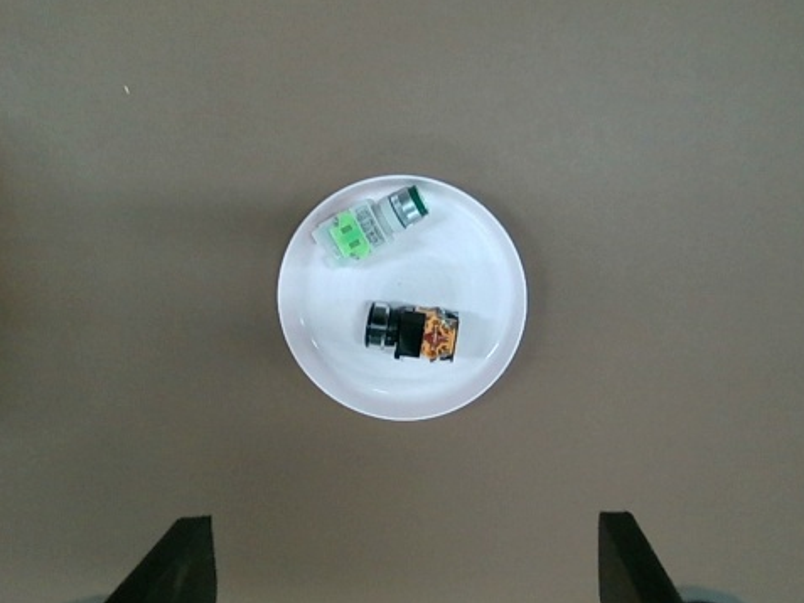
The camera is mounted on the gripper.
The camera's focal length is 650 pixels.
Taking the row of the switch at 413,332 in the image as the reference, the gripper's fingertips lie below it.
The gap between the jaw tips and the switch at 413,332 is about 31.3 centimetres.
